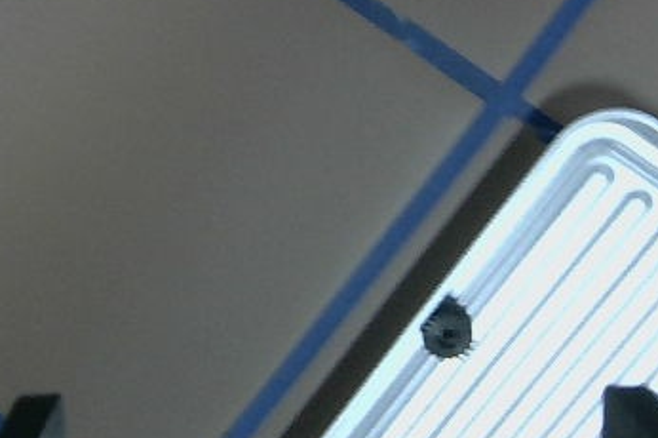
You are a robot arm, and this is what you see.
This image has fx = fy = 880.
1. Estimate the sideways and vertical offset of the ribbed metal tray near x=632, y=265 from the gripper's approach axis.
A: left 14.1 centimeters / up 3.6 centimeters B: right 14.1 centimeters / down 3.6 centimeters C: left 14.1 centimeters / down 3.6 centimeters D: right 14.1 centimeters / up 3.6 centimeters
B: right 14.1 centimeters / down 3.6 centimeters
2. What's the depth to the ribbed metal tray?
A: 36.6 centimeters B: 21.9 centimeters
A: 36.6 centimeters
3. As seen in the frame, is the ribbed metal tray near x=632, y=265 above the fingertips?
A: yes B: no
A: yes
